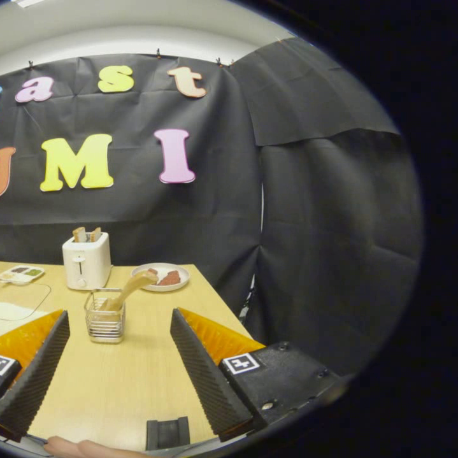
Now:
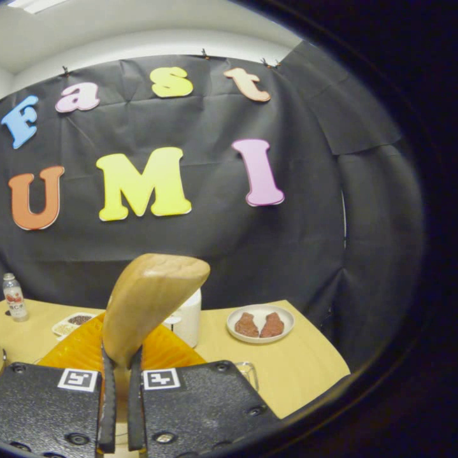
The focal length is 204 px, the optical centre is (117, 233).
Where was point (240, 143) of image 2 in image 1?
[161, 132]
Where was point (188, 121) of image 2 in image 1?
[122, 113]
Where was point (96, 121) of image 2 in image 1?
[46, 110]
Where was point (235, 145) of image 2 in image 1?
[156, 133]
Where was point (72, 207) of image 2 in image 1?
[19, 181]
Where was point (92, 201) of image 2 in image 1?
[35, 176]
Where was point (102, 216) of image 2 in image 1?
[42, 188]
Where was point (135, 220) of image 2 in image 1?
[68, 191]
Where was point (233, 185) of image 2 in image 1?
[150, 165]
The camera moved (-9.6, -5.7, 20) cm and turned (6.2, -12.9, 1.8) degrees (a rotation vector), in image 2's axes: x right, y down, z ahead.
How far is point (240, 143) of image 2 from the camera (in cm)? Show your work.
Match in image 1: (161, 132)
Lens distortion: too large to triangulate
Depth by eye ≈ 62.4 cm
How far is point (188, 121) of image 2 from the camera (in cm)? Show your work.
Match in image 1: (122, 113)
Lens distortion: too large to triangulate
Depth by eye ≈ 70.7 cm
